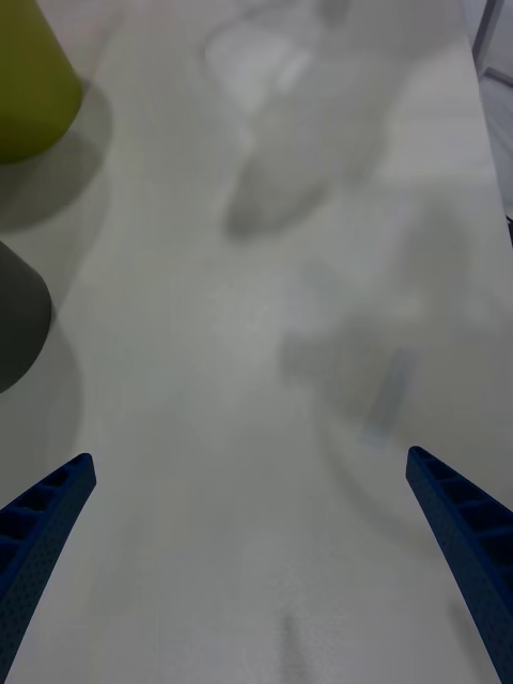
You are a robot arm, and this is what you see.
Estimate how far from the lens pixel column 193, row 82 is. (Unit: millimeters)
484 millimeters
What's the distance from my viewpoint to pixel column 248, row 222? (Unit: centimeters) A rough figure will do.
41 centimeters
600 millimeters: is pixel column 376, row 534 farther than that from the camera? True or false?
false
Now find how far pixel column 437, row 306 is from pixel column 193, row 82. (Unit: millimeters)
377 millimeters
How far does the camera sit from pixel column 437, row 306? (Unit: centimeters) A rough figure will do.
35 centimeters
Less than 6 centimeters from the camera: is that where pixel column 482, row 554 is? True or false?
false
